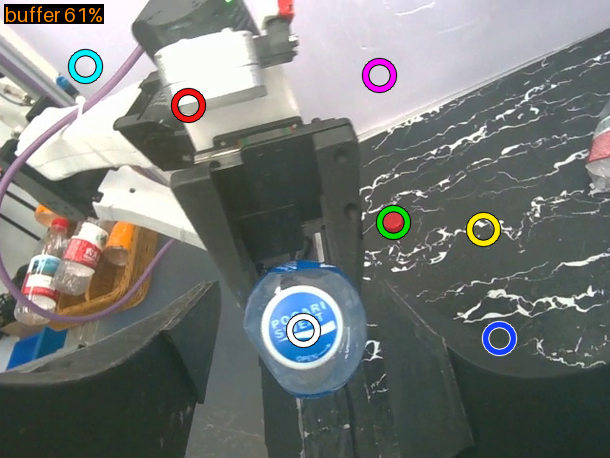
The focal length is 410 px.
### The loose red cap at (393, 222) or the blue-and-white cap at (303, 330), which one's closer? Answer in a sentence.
Weighing the blue-and-white cap at (303, 330) against the loose red cap at (393, 222) for camera distance, the nearer is the blue-and-white cap.

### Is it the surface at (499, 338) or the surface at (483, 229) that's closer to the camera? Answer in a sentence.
When the surface at (499, 338) and the surface at (483, 229) are compared by distance to the camera, the closer is the surface at (499, 338).

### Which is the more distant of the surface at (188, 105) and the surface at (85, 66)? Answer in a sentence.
Between the surface at (85, 66) and the surface at (188, 105), the one that lies farther from the camera is the surface at (85, 66).

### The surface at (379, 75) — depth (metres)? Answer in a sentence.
The camera is separated from the surface at (379, 75) by 0.726 metres.

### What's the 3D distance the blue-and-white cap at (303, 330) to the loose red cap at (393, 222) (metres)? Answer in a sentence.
The 3D distance between the blue-and-white cap at (303, 330) and the loose red cap at (393, 222) comes to 0.479 metres.

